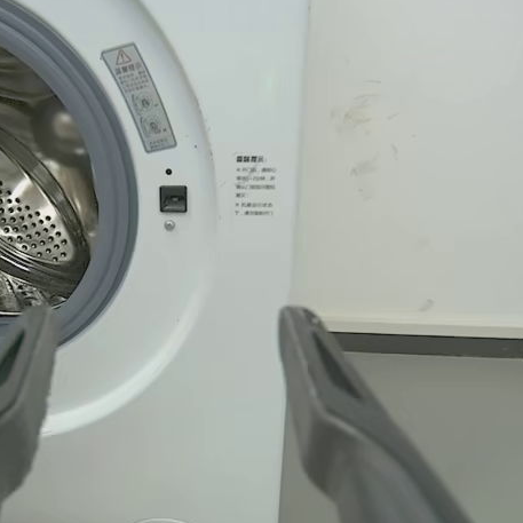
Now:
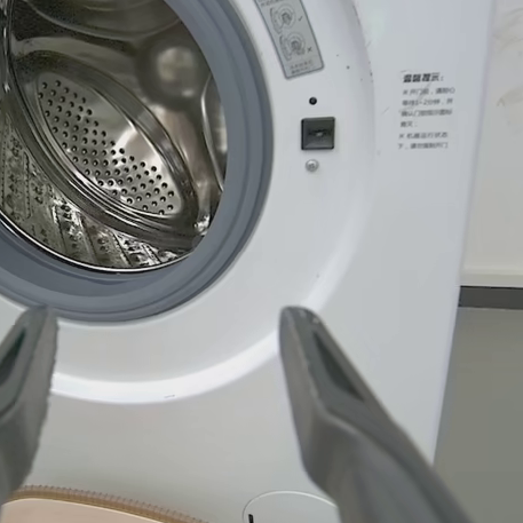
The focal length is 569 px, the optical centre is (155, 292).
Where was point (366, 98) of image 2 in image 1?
[210, 173]
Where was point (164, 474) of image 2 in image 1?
[44, 508]
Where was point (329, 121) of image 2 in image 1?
[182, 189]
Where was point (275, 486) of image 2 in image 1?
[150, 514]
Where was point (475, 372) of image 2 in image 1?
hidden
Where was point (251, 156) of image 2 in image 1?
[119, 215]
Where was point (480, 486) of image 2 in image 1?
[336, 512]
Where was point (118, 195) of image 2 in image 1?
[13, 241]
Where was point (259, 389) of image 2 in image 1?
[129, 423]
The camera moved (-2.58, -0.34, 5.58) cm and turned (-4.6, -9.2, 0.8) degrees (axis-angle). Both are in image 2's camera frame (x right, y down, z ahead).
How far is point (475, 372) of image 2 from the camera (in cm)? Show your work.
Match in image 1: hidden, so can't triangulate
Estimated depth ≈ 86.6 cm
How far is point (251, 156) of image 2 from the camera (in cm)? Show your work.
Match in image 1: (119, 215)
Lens distortion: small
Corrected for the turn = (119, 215) rotated by (4.6, 9.2, -0.8) degrees = (209, 167)
Parallax in x = 209 - 251 = -42 px
Pixels from centre = 209 - 155 = 54 px
Depth = (focal length · move right - pixels from centre · move ahead) / parallax = (569 · (-2.58) - 54 · 5.58) / (-42) = (-1468.02 - 301.32) / (-42) = -1769.34 / (-42) = 42.1 cm
